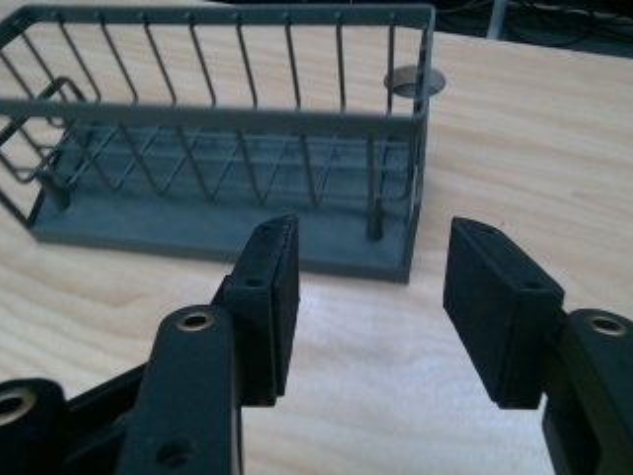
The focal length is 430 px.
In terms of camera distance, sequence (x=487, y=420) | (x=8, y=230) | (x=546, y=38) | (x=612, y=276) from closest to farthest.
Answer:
(x=487, y=420) < (x=612, y=276) < (x=8, y=230) < (x=546, y=38)

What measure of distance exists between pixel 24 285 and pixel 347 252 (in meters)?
0.187

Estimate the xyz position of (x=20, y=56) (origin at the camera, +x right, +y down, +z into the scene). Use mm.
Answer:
(-293, -180, 440)

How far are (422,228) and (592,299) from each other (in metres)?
0.094

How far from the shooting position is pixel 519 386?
7.5 centimetres

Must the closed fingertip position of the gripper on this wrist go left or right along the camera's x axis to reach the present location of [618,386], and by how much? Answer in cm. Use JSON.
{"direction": "right", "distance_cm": 2.4}

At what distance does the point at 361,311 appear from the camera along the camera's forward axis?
218 mm

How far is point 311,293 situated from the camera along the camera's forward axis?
0.228 m

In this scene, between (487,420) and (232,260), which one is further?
(232,260)

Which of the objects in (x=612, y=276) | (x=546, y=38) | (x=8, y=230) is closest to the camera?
(x=612, y=276)

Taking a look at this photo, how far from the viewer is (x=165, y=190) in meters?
0.268

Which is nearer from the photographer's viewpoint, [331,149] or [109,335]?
[109,335]

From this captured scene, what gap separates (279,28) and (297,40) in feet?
0.110

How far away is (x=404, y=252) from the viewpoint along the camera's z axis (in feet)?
0.703

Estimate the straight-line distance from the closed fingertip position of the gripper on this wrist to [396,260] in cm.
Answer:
11.2

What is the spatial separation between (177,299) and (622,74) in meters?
0.362

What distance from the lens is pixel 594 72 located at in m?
0.326

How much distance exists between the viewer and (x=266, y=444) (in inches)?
7.25

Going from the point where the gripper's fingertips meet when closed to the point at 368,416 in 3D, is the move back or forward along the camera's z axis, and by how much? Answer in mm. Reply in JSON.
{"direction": "forward", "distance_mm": 74}

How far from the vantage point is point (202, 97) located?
1.176 feet

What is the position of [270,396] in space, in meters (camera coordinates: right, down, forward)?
(-0.008, 0.029, 0.077)

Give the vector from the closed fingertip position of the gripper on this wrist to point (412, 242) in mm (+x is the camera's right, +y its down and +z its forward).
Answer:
(33, -4, 96)

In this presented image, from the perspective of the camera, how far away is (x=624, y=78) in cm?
31.7

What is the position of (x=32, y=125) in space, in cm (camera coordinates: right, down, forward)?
(-22.9, -9.1, 35.8)

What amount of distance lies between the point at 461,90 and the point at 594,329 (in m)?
0.302

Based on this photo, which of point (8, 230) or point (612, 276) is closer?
point (612, 276)

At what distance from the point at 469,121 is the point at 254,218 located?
17.2 centimetres
